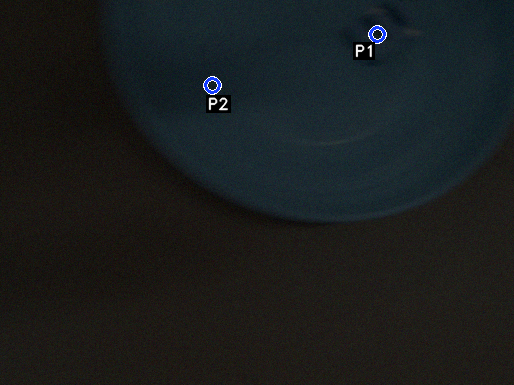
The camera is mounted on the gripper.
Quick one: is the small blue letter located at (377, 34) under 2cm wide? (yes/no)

No

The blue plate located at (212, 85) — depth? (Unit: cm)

23.9

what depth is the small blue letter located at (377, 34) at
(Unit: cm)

24.2

